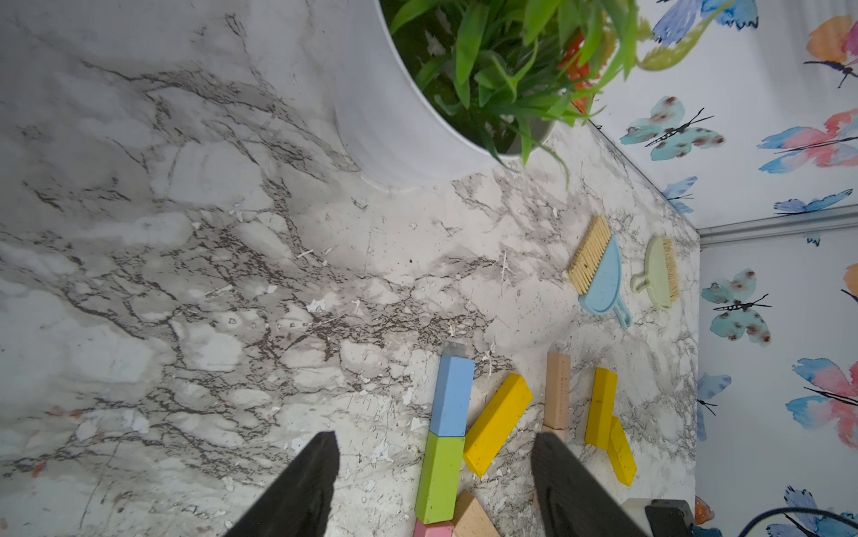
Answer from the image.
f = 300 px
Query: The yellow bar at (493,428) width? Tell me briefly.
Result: Something like 3.5 centimetres.
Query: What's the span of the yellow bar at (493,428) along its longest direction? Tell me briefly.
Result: Somewhere around 9.4 centimetres.
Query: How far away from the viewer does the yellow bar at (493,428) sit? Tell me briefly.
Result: 27.8 centimetres or so.
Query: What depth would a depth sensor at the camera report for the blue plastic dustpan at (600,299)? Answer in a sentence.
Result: It's about 41.7 centimetres away.
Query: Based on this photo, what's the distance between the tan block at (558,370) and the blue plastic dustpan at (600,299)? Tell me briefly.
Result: Around 13.5 centimetres.
